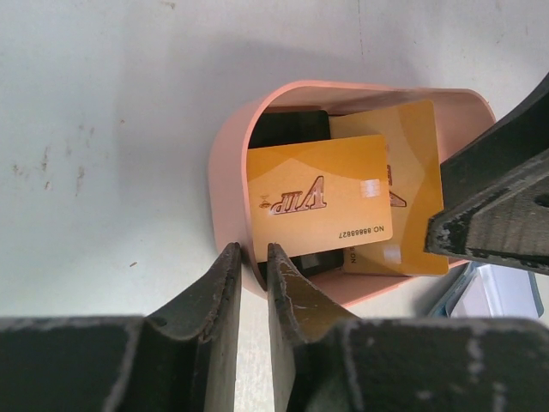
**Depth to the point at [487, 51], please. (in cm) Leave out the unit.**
30.9

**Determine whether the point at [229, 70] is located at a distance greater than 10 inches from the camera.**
no

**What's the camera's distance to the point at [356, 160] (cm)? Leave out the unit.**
19.1

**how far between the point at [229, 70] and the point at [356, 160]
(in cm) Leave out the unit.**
7.9

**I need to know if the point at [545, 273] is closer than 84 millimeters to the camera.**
no

